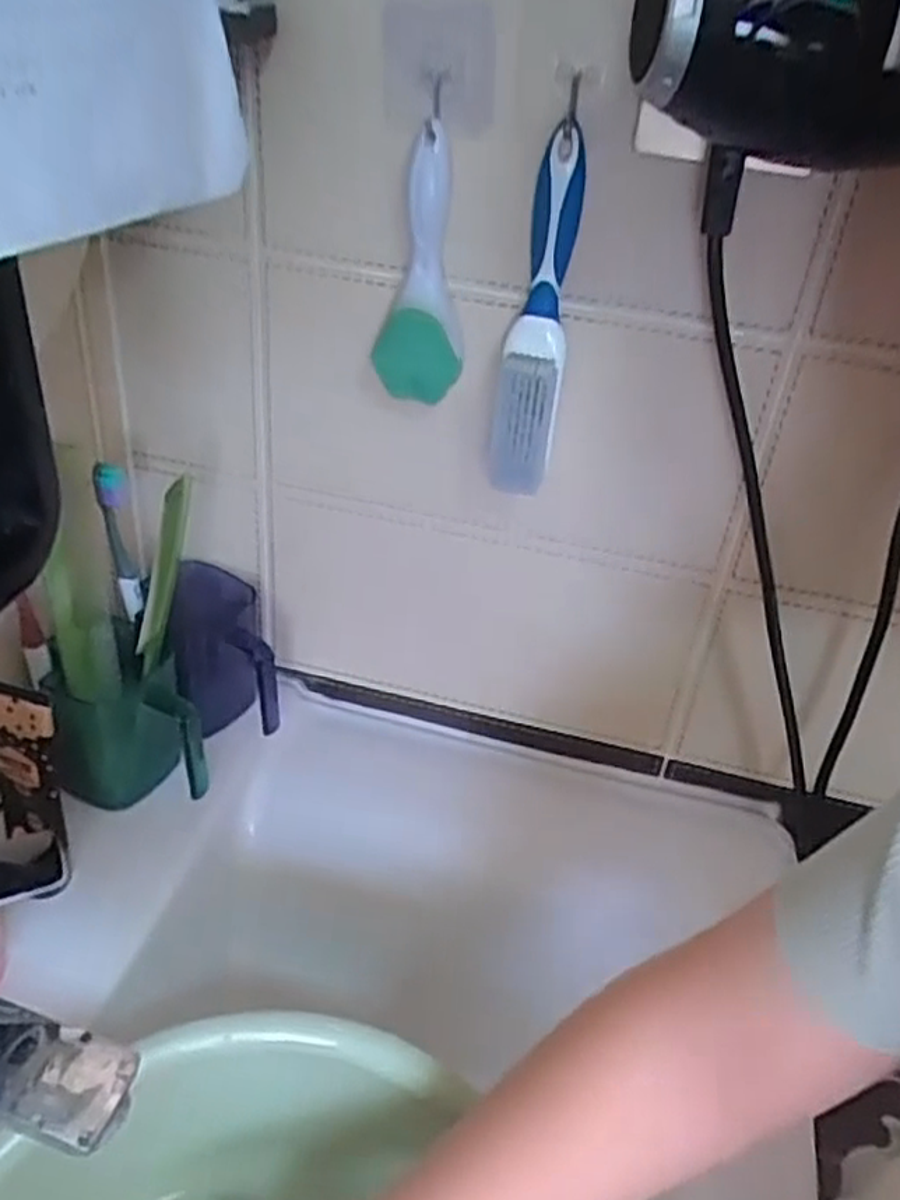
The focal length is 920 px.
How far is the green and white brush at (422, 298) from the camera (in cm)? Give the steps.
Edge pixels: (441, 123), (388, 393)
True size across the line of sight ≈ 14.5 cm
Size in pixels = √((441 - 388)² + (393 - 123)²) = 275 px
Depth = focal length · true size / size in pixels = 920 · 14.5 / 275 = 48.5 cm
